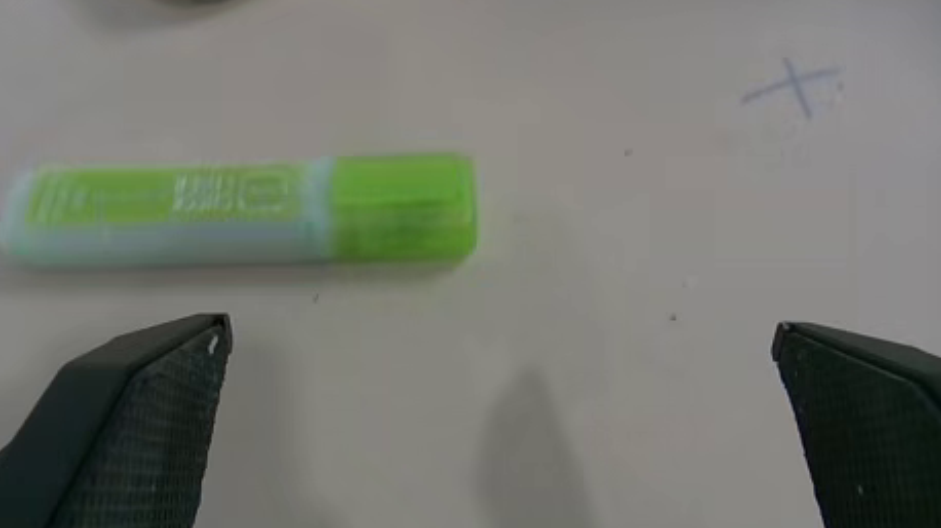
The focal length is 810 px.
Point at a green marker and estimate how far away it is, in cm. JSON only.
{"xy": [331, 206], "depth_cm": 17.2}
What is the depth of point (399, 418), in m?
0.166
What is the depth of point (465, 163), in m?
0.178
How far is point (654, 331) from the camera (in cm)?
17.5
